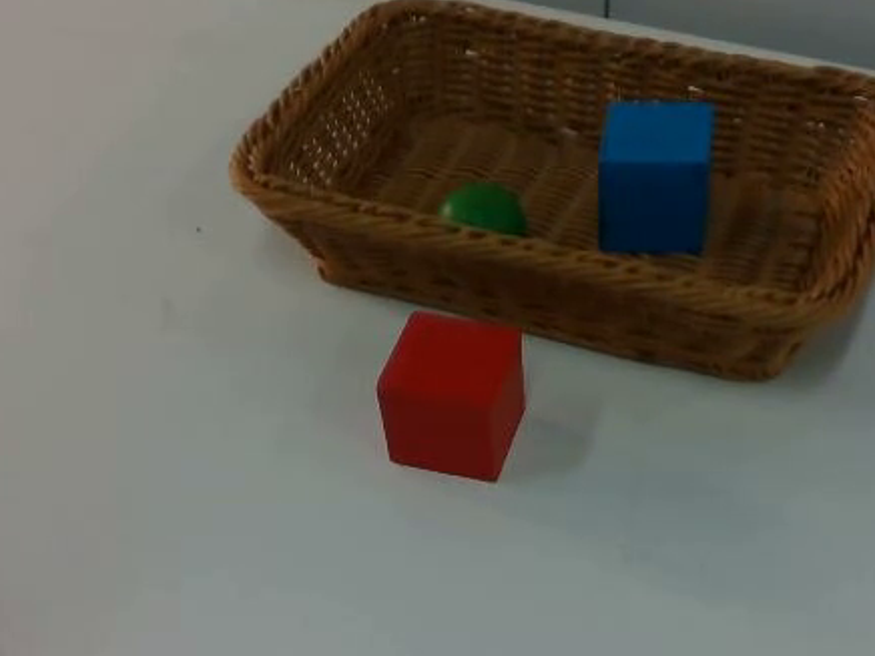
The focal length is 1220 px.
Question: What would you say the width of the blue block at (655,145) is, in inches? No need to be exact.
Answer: 2 in

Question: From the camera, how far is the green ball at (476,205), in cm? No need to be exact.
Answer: 56 cm

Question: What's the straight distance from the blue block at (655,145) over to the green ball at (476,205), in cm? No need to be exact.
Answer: 9 cm

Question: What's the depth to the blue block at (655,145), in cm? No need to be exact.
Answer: 56 cm

